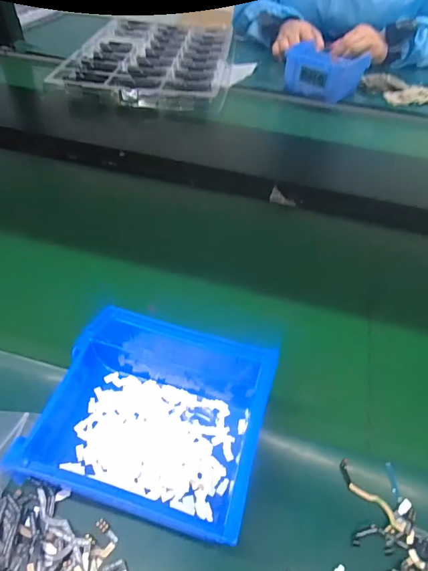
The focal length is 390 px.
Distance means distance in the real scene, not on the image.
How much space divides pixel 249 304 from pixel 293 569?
21.6 centimetres

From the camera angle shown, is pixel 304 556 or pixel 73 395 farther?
pixel 73 395

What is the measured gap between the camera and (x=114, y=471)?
0.852ft

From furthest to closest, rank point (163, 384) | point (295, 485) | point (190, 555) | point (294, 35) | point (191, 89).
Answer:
point (294, 35), point (191, 89), point (163, 384), point (295, 485), point (190, 555)

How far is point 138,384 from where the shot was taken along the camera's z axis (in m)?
0.301

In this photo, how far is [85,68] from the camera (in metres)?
0.727

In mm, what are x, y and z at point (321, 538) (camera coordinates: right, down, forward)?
(66, 156, 243)

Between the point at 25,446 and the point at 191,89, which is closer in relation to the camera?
the point at 25,446

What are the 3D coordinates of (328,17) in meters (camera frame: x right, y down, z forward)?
(0.267, -0.629, 0.925)

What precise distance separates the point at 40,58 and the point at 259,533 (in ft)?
3.104

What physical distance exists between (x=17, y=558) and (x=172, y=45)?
91.8 cm

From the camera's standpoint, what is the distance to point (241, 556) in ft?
0.769

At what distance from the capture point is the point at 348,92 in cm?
73.4

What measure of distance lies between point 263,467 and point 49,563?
0.138 meters

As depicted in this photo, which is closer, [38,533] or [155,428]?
[38,533]

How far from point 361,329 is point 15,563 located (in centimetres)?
31.1

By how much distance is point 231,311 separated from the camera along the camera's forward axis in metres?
0.381

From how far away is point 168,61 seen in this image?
2.553 ft

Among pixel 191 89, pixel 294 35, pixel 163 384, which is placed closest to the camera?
pixel 163 384

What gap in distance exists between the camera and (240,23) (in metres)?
1.024

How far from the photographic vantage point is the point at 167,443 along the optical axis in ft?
0.894

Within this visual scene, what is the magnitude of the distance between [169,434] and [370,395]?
0.166 metres

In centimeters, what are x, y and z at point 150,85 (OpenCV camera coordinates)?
(-11.2, -34.9, 69.0)
